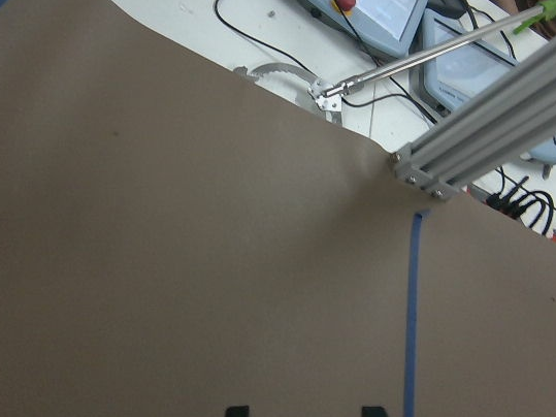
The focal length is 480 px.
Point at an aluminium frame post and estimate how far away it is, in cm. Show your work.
Pixel: (498, 122)
Edge pixels: (494, 83), (539, 144)
Size in pixels = √((539 − 494)² + (144 − 83)²) = 76 px
Real size ≈ 5.9 cm
Distance = focal length × real size / size in pixels = 480 × 5.9 / 76 = 37.3 cm
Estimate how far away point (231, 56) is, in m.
0.564
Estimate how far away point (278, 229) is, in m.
0.373
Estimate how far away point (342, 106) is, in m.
0.604
